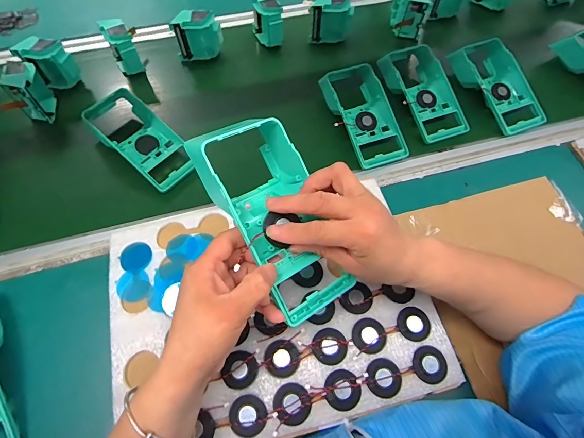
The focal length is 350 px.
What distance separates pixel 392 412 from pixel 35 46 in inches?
29.05

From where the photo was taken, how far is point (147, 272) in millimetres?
379

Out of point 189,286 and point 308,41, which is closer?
point 189,286

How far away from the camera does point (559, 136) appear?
0.573 m

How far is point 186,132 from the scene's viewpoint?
2.144 feet

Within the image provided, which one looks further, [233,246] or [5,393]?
[5,393]

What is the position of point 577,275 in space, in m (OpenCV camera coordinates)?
(0.373, 0.074, 0.454)

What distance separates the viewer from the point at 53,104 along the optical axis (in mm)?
611

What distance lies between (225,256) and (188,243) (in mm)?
127

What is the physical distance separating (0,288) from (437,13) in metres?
0.905

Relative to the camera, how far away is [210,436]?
308mm

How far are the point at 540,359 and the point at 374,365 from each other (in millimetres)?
150

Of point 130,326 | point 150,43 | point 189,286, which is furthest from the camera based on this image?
point 150,43

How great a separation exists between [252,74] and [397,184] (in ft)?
1.255

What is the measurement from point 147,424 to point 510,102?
2.268 ft

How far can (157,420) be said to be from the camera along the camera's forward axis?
9.48 inches

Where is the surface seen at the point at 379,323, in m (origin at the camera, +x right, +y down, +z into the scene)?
(0.090, 0.108, 0.356)

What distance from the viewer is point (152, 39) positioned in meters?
0.691

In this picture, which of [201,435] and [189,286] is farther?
[201,435]

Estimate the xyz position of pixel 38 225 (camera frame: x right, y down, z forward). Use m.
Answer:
(-0.367, 0.009, 0.502)

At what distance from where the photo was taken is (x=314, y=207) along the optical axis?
28.1cm

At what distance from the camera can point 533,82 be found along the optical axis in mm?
803

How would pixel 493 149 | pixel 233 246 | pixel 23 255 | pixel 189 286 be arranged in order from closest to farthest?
pixel 189 286
pixel 233 246
pixel 23 255
pixel 493 149
